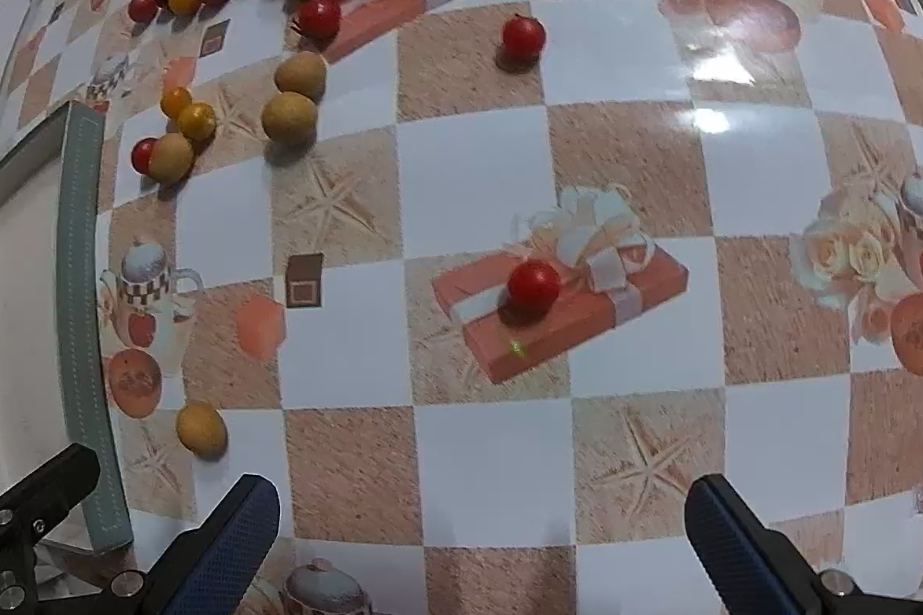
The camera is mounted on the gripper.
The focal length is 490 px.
The depth of the red cherry tomato at pixel (534, 288) is 7 inches.
The distance between the lens and the tan fruit at pixel (199, 425) is 8 inches.
